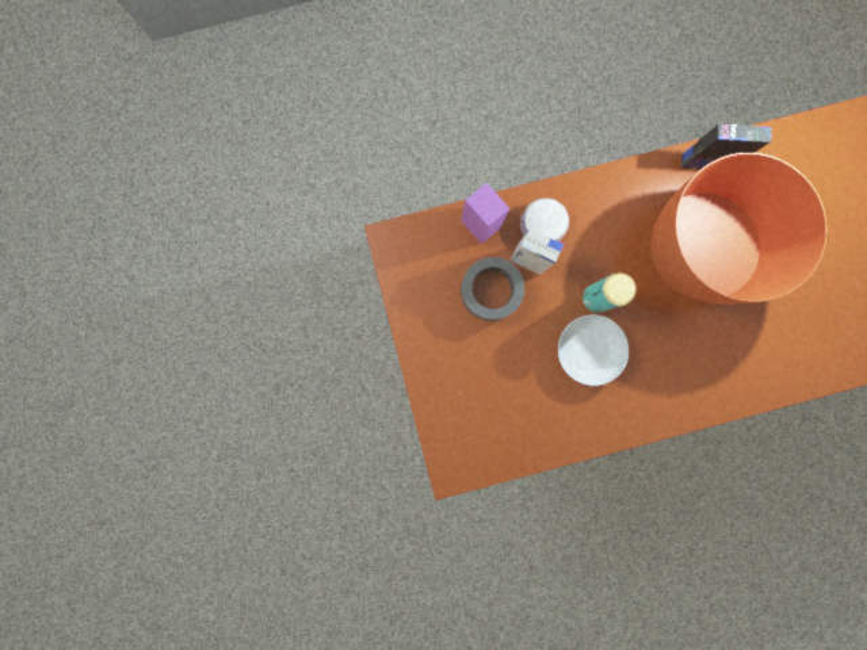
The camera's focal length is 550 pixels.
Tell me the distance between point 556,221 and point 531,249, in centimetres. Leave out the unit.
13.6

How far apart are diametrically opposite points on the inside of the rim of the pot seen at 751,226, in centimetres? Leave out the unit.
23.9

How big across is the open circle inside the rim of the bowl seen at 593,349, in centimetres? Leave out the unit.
12.4

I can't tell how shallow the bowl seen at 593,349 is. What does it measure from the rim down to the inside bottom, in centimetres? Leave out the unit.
3.2

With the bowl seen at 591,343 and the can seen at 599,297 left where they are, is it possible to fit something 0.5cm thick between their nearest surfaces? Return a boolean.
true

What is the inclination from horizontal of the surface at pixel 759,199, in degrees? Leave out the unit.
80

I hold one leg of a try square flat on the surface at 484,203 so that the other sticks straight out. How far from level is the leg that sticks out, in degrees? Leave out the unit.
90

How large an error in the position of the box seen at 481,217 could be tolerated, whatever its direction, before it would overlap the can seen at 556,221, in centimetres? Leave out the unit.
3.8

